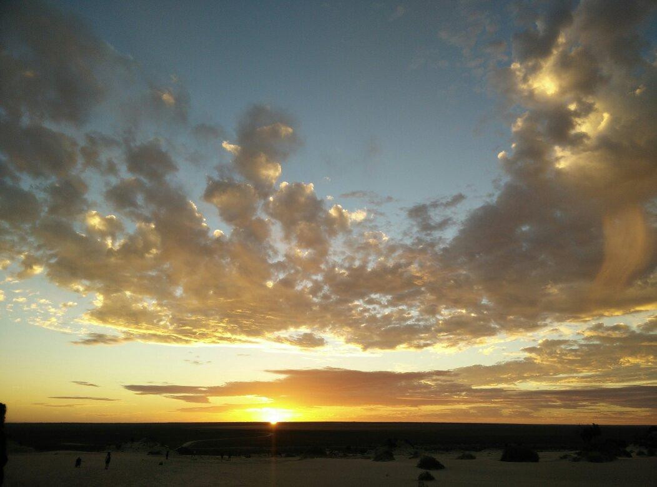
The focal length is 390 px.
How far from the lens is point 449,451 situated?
65.8 meters

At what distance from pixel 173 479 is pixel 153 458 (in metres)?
20.6

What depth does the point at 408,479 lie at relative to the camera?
109 ft

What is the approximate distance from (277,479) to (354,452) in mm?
32935

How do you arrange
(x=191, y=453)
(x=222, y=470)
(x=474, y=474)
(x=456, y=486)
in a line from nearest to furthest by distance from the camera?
(x=456, y=486), (x=474, y=474), (x=222, y=470), (x=191, y=453)

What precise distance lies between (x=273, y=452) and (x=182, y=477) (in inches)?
1254

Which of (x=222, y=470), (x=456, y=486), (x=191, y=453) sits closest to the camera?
(x=456, y=486)

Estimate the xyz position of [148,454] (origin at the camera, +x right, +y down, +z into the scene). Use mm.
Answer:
(-26218, 30868, 57031)

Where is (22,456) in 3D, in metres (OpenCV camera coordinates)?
(-40.09, 27.89, 51.22)

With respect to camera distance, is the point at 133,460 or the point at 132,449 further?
the point at 132,449

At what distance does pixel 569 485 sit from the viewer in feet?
94.8

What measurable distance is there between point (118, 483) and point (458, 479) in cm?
2898

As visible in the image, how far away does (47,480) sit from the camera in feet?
112

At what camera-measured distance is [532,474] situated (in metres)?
34.3

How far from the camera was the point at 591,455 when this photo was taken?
134 feet

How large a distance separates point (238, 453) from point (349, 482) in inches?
1524

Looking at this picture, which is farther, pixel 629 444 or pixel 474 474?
pixel 629 444

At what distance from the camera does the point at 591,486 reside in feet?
93.5

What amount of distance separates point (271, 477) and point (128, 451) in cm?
3794

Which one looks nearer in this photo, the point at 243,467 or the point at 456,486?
the point at 456,486

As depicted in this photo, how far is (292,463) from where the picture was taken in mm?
47812

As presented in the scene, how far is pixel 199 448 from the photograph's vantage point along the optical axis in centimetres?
7419

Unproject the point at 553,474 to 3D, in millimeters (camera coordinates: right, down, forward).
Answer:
(19491, 19977, 33812)
